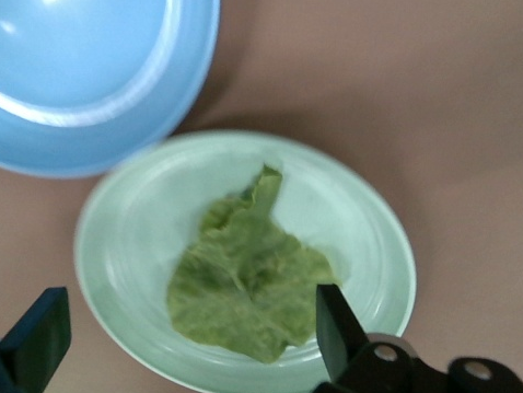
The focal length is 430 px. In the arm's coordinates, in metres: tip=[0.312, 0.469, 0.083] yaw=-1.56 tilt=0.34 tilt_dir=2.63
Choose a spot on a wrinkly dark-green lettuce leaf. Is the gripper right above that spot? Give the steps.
Wrinkly dark-green lettuce leaf: at (247, 284)
Spot straight below the gripper: (225, 189)
Gap right in the picture ≈ 0.012 m
Gap up in the picture ≈ -0.063 m
Picture right, in the arm's axes = (cos(yaw), sin(yaw)) = (cos(-1.56), sin(-1.56)) = (0.011, -1.000)
Picture up, in the arm's axes = (-sin(yaw), cos(yaw)) = (1.000, 0.011)
Move = gap right * picture right + gap up * picture up = 0.012 * (0.011, -1.000) + (-0.063) * (1.000, 0.011) = (-0.063, -0.013) m
Target = tip + move = (0.312, 0.469) + (-0.063, -0.013) = (0.249, 0.456) m
Length of the move = sqrt((-0.063)^2 + (-0.013)^2) = 0.064 m
Lined up (within 0.02 m)? 0.064 >= 0.02, so no
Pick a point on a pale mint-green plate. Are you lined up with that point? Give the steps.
Pale mint-green plate: at (144, 234)
Spot straight below the gripper: (225, 189)
Gap right in the picture ≈ -0.049 m
Gap up in the picture ≈ -0.034 m
Picture right, in the arm's axes = (cos(yaw), sin(yaw)) = (cos(-1.56), sin(-1.56)) = (0.011, -1.000)
Picture up, in the arm's axes = (-sin(yaw), cos(yaw)) = (1.000, 0.011)
Move = gap right * picture right + gap up * picture up = -0.049 * (0.011, -1.000) + (-0.034) * (1.000, 0.011) = (-0.035, 0.049) m
Target = tip + move = (0.312, 0.469) + (-0.035, 0.049) = (0.277, 0.518) m
Length of the move = sqrt((-0.035)^2 + 0.049^2) = 0.060 m
Lined up (within 0.02 m)? 0.060 >= 0.02, so no
